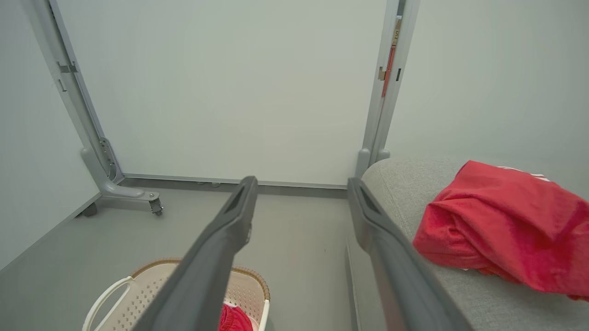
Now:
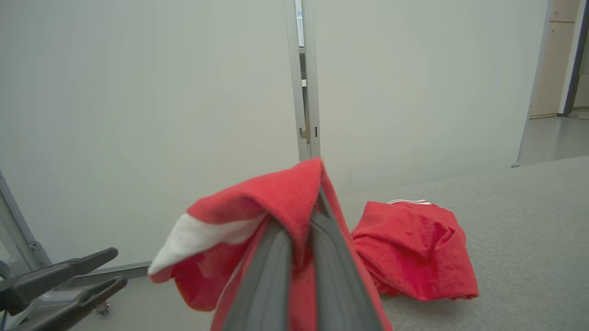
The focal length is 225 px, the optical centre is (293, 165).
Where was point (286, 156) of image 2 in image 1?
[358, 99]
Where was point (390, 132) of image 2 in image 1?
[490, 93]
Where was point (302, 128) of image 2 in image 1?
[382, 68]
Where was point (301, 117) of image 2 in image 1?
[385, 56]
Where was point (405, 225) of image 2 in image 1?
[531, 197]
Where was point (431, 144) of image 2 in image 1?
[536, 119]
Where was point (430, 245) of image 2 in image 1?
[564, 228]
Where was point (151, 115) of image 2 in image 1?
[221, 25]
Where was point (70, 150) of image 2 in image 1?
[140, 53]
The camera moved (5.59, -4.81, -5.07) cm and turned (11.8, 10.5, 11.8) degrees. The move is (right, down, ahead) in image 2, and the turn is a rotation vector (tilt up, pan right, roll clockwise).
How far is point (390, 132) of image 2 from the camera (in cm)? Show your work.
In image 1: (490, 93)
Lens distortion: too large to triangulate
Estimated depth ~ 85.1 cm
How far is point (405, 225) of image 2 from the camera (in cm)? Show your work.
In image 1: (531, 197)
Lens distortion: too large to triangulate
Estimated depth ~ 30.8 cm
